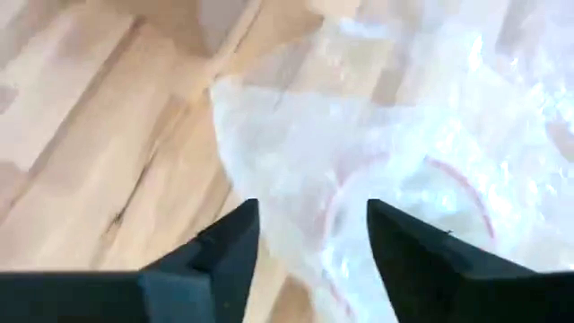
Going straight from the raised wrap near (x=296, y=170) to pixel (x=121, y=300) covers 8.3 in.
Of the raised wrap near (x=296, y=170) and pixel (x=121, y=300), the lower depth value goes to pixel (x=121, y=300).
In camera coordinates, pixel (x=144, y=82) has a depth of 9.8 in.
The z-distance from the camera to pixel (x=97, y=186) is 9.1 in.
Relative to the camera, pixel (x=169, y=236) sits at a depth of 9.0 in.
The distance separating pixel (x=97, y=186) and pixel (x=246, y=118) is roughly 5.2 in.
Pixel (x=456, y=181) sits 9.9 in from the camera.
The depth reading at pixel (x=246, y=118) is 9.8 in.
